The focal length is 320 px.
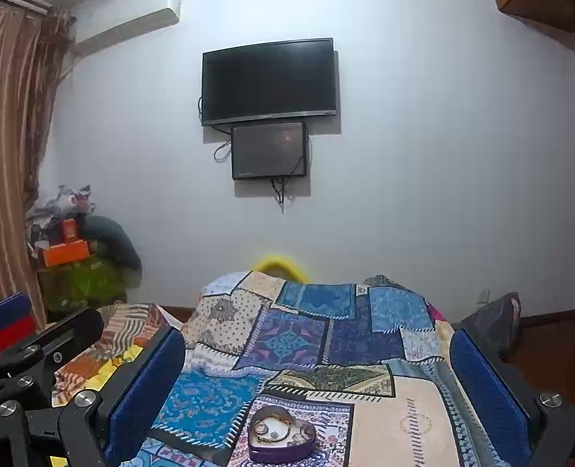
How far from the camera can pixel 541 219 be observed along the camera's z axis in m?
1.50

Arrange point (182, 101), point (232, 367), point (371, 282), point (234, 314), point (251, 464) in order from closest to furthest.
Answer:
point (251, 464) < point (232, 367) < point (234, 314) < point (371, 282) < point (182, 101)

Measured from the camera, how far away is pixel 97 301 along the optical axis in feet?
4.53

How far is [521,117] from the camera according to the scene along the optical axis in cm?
141.7

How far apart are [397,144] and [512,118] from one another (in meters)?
0.75

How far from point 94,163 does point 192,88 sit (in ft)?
2.84

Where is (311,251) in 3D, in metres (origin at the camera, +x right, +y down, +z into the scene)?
(0.132, 0.097, 1.760)

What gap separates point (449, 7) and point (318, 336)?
1.92 metres

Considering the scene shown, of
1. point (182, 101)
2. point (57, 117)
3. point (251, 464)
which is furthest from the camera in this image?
point (57, 117)

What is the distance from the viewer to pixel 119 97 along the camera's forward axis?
5.880 feet

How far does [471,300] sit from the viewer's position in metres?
1.67

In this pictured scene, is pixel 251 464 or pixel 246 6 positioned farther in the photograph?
pixel 246 6

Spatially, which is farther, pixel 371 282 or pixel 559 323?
pixel 559 323

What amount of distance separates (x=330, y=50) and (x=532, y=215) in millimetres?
1502

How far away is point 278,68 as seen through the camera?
1.55 metres

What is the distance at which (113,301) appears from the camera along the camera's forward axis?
1.80m

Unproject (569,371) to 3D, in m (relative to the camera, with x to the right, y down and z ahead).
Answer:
(1.488, 0.737, 1.091)

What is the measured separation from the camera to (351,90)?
1575mm

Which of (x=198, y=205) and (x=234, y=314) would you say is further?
(x=198, y=205)

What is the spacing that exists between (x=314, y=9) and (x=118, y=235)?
1.74m

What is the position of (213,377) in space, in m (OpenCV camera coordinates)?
(-0.170, 0.320, 0.653)

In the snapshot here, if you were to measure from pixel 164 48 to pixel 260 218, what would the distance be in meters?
1.27

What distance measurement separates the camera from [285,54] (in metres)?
1.53
